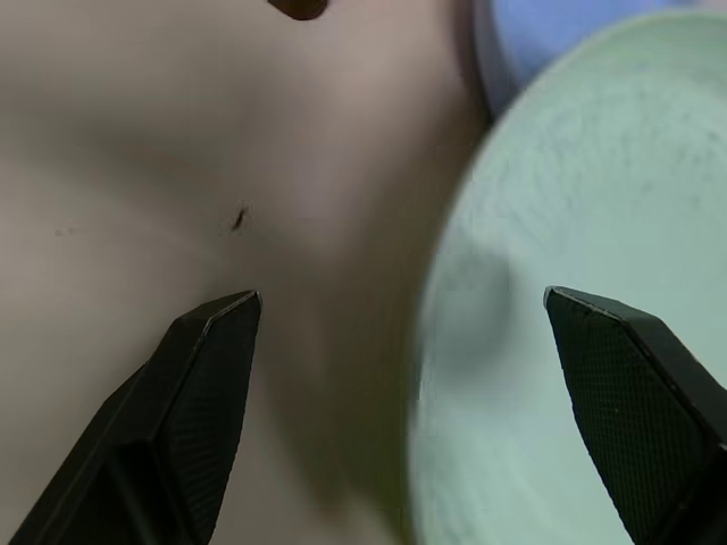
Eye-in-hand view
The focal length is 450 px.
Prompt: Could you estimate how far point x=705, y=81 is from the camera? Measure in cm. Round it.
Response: 14 cm.

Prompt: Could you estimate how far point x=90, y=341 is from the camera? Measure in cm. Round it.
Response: 9 cm.

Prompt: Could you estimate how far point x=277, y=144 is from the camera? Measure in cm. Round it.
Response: 12 cm.

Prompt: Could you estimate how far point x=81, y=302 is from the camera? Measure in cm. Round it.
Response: 10 cm.

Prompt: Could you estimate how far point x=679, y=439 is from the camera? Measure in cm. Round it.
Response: 6 cm.

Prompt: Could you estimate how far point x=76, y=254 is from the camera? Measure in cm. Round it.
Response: 10 cm.

